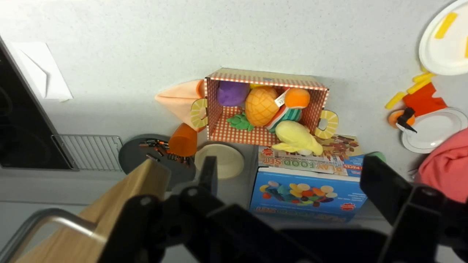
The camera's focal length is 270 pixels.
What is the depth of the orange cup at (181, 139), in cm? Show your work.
Physical size: about 8.0 cm
Edge pixels: (173, 134), (196, 150)
Apparent size = sqrt((196 - 173)^2 + (150 - 134)^2) = 28 px
Distance = focal length * physical size / apparent size = 270 * 8.0 / 28 = 77.1 cm
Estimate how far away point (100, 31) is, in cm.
64.0
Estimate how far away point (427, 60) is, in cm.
60.2
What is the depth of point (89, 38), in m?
0.655
